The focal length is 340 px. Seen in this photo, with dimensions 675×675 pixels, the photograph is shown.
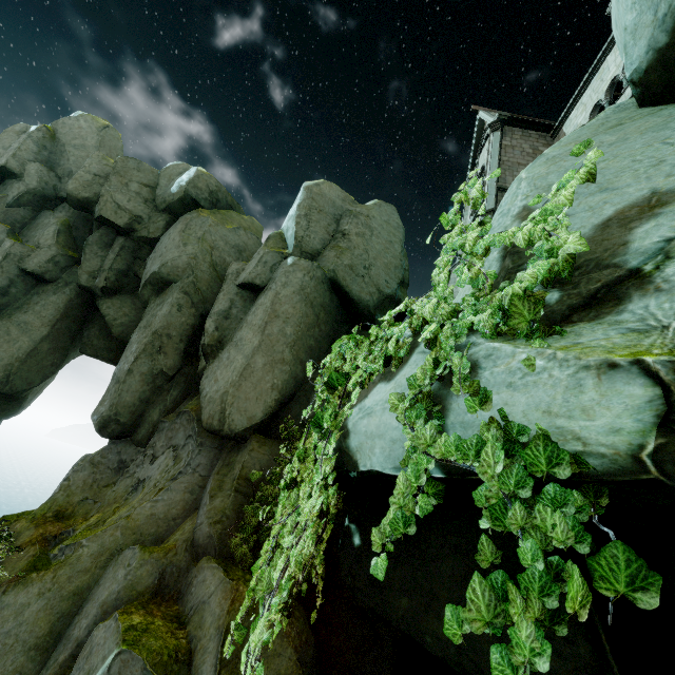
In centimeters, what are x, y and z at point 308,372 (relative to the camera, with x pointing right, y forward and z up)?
(-33, 385, -40)

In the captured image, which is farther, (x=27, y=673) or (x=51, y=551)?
(x=51, y=551)

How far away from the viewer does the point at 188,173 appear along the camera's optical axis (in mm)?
12070

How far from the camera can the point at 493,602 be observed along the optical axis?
136 cm

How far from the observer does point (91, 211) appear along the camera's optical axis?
1297 cm

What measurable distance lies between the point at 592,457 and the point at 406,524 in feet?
3.48

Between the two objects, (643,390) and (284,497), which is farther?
(284,497)

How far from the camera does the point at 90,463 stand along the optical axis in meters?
9.04

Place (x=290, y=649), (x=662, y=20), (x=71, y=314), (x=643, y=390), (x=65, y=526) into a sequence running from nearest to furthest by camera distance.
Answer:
(x=643, y=390) < (x=662, y=20) < (x=290, y=649) < (x=65, y=526) < (x=71, y=314)

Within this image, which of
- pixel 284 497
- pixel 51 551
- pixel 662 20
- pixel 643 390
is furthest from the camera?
pixel 51 551

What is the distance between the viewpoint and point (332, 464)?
128 inches

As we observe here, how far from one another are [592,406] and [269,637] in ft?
9.11

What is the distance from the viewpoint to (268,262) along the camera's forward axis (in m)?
9.47

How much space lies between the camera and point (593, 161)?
7.35 feet

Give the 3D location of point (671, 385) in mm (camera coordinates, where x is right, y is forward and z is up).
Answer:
(1269, 1283, -182)

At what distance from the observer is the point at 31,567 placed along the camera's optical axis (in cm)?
650

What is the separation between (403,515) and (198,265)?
32.9 ft

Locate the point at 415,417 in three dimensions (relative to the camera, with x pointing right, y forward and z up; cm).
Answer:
(51, 223, -53)

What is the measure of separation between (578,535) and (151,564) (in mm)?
6785

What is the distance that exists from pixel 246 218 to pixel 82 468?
32.9ft

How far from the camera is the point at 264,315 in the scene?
845 cm

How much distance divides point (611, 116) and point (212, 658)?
744 cm

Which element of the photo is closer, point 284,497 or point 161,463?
point 284,497
